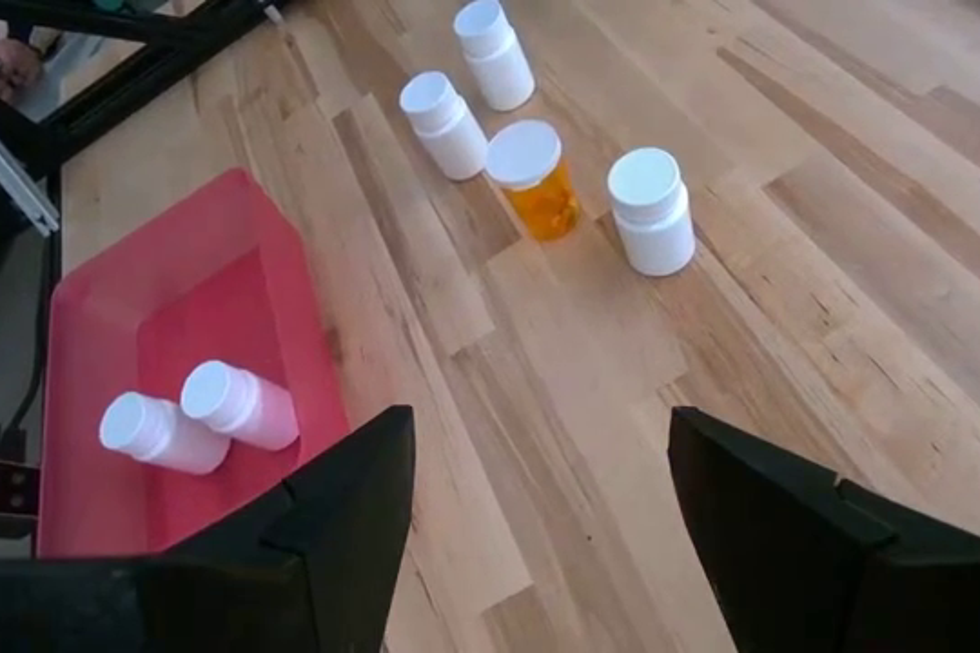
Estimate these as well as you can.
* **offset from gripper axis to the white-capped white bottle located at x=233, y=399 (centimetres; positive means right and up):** [-16.3, -10.4]
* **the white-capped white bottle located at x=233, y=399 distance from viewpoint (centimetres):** 34.0
